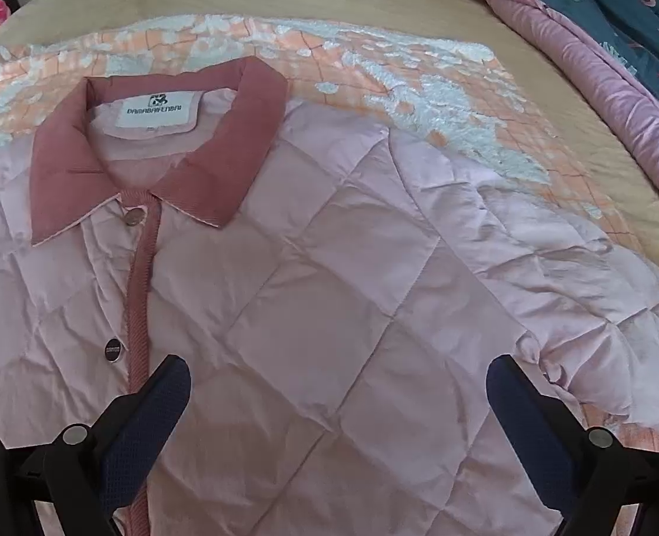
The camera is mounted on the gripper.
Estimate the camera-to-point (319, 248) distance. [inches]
9 in
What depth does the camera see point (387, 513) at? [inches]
6 in
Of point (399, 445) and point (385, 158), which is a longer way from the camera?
Point (385, 158)
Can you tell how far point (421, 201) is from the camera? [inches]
10 in
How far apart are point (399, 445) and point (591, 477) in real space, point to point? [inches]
5 in
